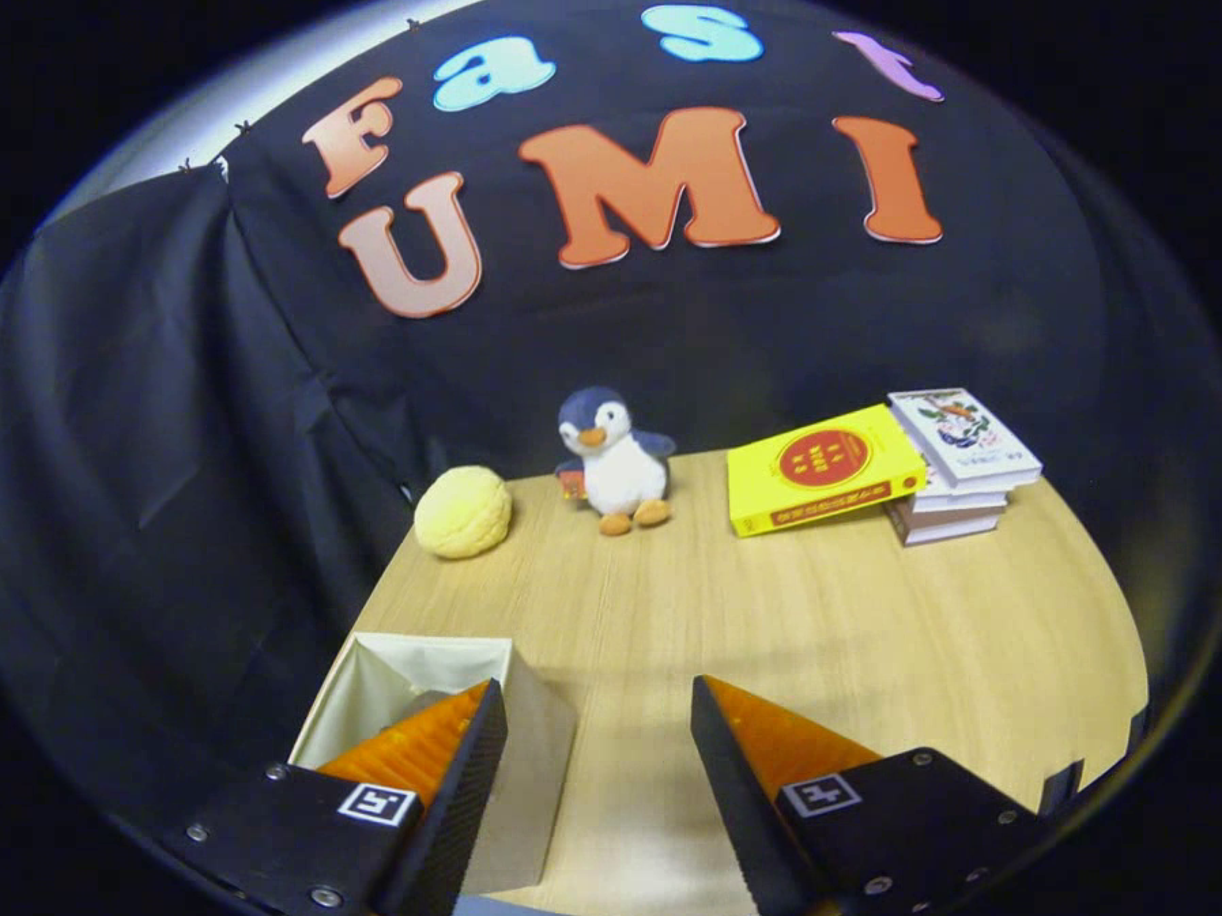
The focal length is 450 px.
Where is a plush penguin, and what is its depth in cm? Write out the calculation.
Location: (614, 462)
Endpoints: (582, 464), (671, 451)
Span in pixels = sqrt((671 - 582)^2 + (464 - 451)^2) = 90 px
Physical span ≈ 12.9 cm
Depth = focal length * physical span / span in pixels = 450 * 12.9 / 90 = 64.5 cm
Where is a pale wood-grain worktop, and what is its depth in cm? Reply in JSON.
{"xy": [795, 611], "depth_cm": 45.3}
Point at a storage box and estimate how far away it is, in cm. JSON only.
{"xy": [414, 679], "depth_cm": 43.2}
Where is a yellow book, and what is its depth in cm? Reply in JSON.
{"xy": [825, 468], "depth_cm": 52.8}
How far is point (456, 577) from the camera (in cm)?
67.0
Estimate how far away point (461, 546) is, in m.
0.673
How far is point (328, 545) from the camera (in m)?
0.992
